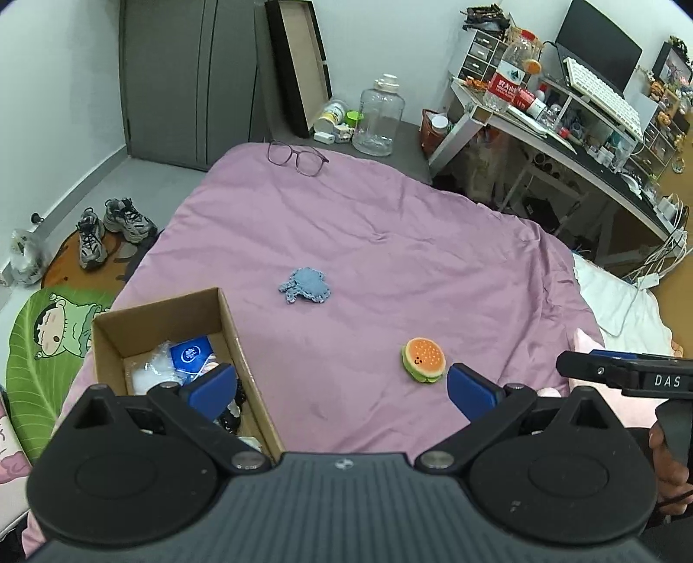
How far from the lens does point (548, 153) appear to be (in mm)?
591

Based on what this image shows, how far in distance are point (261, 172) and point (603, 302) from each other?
0.857 m

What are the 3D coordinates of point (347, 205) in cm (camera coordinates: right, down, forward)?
(0.7, -14.9, 56.9)

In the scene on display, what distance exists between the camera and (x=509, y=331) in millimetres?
465

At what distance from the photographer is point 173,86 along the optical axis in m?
1.000

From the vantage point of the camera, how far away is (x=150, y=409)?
0.252ft

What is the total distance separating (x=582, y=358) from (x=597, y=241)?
1.340 m

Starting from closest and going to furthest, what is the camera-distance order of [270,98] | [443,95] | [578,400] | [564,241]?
[578,400] → [270,98] → [443,95] → [564,241]

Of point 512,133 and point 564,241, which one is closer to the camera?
point 512,133

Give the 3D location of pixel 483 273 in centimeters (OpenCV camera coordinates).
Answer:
(25.0, -2.8, 53.8)

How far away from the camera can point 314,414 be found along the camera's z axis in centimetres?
34.1

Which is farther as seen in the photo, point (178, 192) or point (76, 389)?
point (178, 192)

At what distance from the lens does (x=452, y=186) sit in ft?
3.606

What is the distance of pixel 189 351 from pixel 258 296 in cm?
12.7

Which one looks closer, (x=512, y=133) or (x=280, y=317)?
(x=280, y=317)

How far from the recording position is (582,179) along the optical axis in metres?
0.916

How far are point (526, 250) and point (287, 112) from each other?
0.677 metres

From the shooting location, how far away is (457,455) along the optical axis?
0.060 m

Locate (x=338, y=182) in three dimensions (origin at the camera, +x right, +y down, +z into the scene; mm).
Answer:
(-8, -207, 610)

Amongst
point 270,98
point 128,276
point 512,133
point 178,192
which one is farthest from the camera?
point 178,192

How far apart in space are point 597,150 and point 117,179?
189.1 cm

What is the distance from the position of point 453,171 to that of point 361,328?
3.080ft

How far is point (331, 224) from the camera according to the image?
53.6cm
